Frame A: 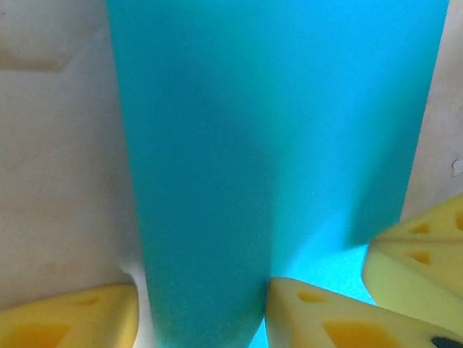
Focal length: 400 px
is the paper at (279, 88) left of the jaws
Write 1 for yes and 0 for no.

0

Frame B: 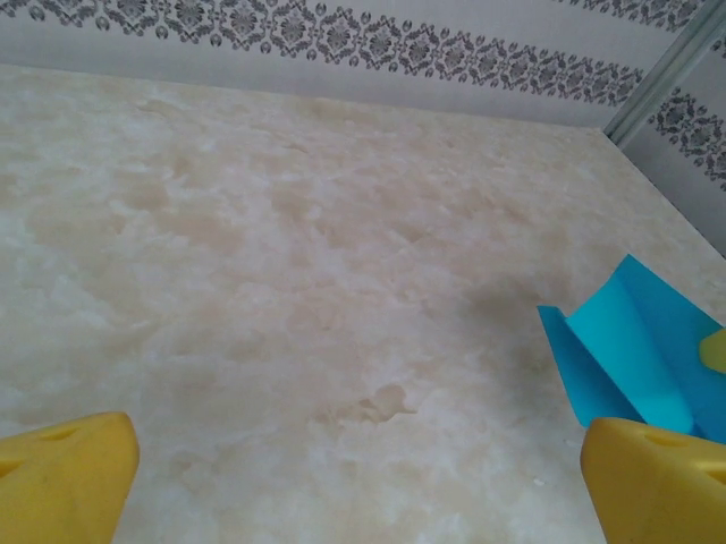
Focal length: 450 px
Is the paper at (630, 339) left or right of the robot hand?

right

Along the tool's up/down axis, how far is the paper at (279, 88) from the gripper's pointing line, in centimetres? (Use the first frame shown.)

4.8 centimeters up

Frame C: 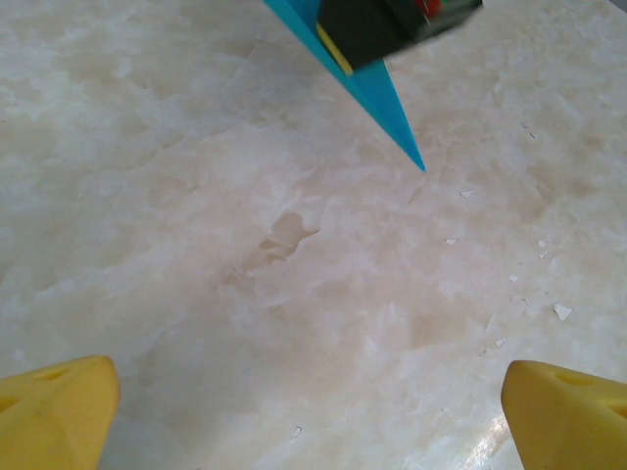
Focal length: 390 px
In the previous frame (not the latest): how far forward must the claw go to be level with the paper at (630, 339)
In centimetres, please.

approximately 17.2 centimeters

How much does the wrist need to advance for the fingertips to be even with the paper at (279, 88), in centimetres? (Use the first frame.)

approximately 1.1 centimeters

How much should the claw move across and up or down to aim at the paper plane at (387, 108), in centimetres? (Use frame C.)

4.6 centimeters to the right; 4.1 centimeters up

